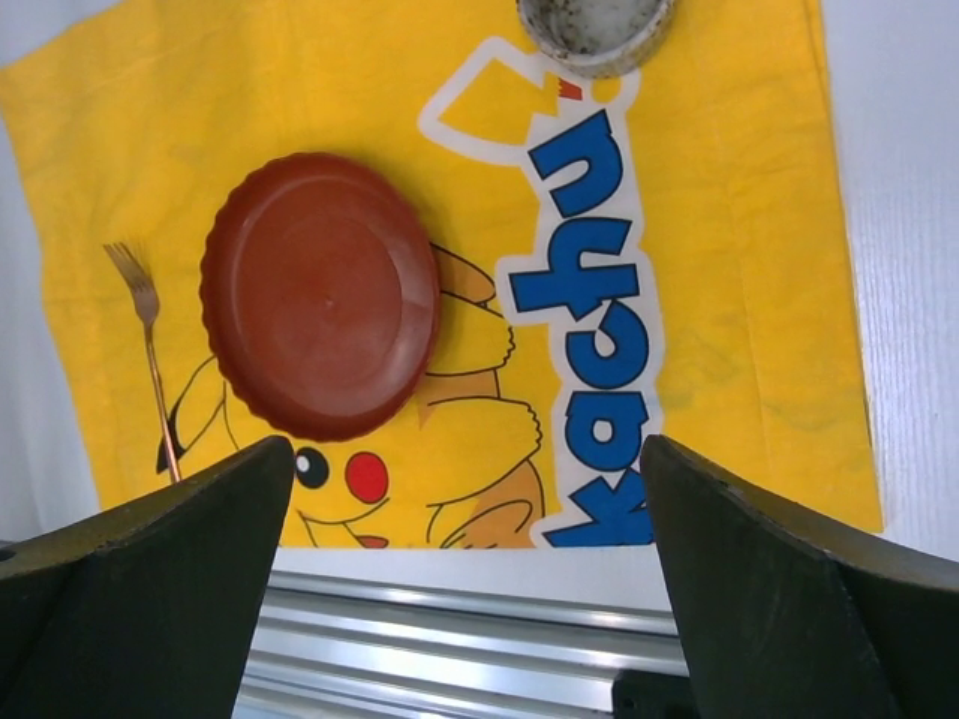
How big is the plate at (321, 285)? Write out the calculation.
Real size ≈ 17.5 cm
Opposite edges: (319, 153), (319, 441)
Size in the image = 441 − 153 = 288 px
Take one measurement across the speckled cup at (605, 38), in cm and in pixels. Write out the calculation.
Real size ≈ 5.7 cm
Opposite edges: (534, 38), (661, 38)
Size in the image = 661 − 534 = 127 px
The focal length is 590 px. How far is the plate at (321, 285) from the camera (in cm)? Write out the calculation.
Depth = focal length × real size / size in the image = 590 × 17.5 / 288 = 35.9 cm
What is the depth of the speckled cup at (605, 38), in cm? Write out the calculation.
Depth = focal length × real size / size in the image = 590 × 5.7 / 127 = 26.5 cm
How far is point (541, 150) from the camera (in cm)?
30.8
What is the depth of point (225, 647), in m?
0.11
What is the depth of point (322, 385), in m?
0.38
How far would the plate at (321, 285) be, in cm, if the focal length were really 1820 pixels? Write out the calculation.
Depth = focal length × real size / size in the image = 1820 × 17.5 / 288 = 110.6 cm
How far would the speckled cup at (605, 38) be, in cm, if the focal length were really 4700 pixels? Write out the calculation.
Depth = focal length × real size / size in the image = 4700 × 5.7 / 127 = 210.9 cm
